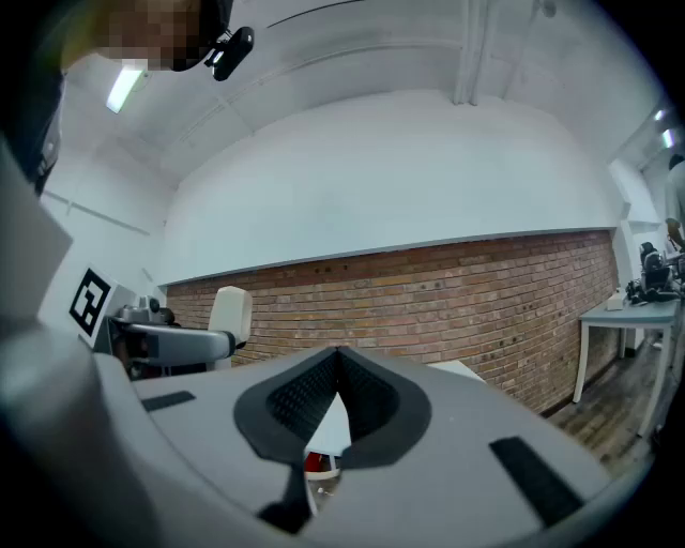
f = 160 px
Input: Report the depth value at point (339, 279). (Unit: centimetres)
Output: 100 cm
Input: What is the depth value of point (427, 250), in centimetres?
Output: 90 cm
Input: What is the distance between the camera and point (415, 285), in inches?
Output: 35 in
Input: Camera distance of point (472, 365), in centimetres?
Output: 70 cm
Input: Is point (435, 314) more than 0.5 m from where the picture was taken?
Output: yep
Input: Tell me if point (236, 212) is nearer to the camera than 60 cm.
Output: nope
